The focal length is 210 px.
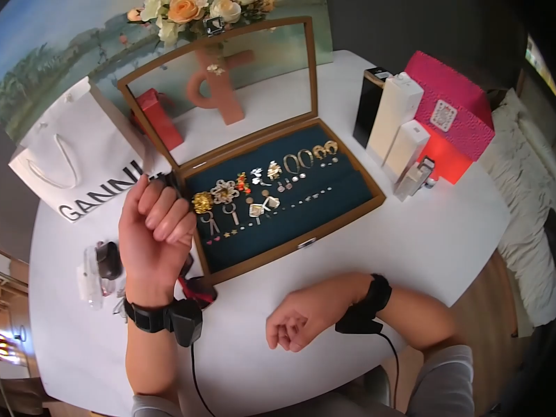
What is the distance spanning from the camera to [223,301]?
33.9 centimetres

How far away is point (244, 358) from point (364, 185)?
39.3 cm

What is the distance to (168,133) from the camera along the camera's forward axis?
1.542 ft

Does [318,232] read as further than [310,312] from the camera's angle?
Yes

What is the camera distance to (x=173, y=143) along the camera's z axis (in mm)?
503

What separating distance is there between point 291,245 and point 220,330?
19.5 centimetres

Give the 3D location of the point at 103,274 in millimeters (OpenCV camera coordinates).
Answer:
(-373, 148, 333)

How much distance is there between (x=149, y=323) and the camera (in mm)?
181

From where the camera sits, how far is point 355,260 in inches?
14.97

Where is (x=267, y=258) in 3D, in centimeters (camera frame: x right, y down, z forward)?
(-1.7, 8.2, 34.2)

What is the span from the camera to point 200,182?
0.420 meters

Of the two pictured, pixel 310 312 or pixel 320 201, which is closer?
pixel 310 312

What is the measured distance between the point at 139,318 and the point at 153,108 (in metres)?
0.444

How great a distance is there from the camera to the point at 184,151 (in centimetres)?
50.7

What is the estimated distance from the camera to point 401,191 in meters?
0.366

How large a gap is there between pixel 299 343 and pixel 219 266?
17.8cm

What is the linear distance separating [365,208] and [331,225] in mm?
75

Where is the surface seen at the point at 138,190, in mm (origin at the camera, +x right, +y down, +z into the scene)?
(-145, -19, 188)

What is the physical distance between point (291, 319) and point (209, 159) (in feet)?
1.164

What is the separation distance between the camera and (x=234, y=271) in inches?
13.12
